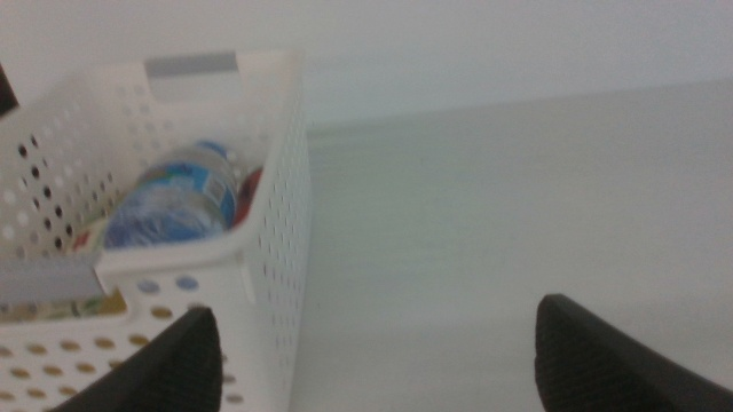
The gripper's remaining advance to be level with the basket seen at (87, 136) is 31.2 cm.
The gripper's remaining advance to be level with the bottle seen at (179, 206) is 19.7 cm.
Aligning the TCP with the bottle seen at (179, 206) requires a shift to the left.
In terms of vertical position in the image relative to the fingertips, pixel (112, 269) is further up.
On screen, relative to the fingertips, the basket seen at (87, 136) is higher.
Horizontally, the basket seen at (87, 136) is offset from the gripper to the left.
